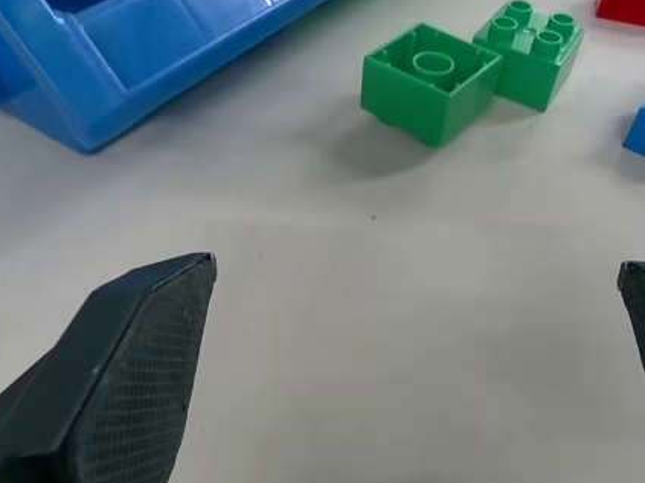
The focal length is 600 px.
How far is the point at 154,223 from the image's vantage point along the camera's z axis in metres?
0.16

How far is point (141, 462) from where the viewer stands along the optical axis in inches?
2.87

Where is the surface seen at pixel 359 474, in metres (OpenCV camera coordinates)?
(0.007, 0.045, 0.114)

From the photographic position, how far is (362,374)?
0.13 meters

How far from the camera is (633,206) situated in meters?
0.17

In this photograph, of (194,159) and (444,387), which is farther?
(194,159)

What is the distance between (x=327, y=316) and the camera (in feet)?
0.47

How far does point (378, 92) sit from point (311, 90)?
29 mm

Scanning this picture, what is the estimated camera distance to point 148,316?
0.08m

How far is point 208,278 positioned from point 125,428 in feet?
0.12

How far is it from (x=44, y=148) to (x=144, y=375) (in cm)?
13.4

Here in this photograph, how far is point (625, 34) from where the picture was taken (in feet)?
0.79

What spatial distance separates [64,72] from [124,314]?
0.10 metres

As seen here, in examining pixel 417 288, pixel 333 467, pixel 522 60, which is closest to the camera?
pixel 333 467

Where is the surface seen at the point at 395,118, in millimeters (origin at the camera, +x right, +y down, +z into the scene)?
(24, -40, 192)

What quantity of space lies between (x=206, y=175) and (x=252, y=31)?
0.05 meters

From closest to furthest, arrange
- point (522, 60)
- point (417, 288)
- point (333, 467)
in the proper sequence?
point (333, 467) → point (417, 288) → point (522, 60)

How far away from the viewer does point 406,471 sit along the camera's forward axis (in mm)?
115

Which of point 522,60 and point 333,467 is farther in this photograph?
point 522,60

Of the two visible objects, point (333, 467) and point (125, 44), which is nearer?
point (333, 467)

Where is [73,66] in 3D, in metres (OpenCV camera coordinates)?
(-0.060, -0.042, 0.150)

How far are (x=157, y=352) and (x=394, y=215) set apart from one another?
10.1 cm

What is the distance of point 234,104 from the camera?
0.664 ft
